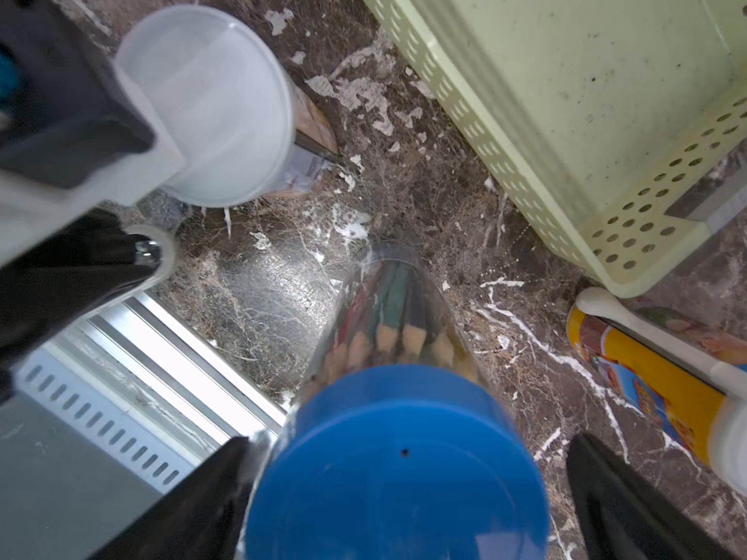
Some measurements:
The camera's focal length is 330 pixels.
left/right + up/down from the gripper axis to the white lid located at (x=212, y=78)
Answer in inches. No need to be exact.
3 in to the left, then 4 in up.
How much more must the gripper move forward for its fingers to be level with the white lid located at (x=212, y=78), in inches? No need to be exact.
3 in.
